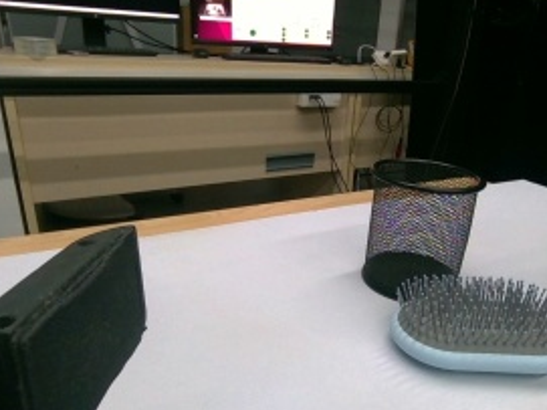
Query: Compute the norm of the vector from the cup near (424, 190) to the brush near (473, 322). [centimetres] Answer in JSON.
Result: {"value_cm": 9.6}
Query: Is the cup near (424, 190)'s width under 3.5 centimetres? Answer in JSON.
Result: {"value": false}
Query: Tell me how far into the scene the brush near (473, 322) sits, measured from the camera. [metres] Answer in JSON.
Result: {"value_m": 0.286}
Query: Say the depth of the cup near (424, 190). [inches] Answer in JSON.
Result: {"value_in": 12.4}
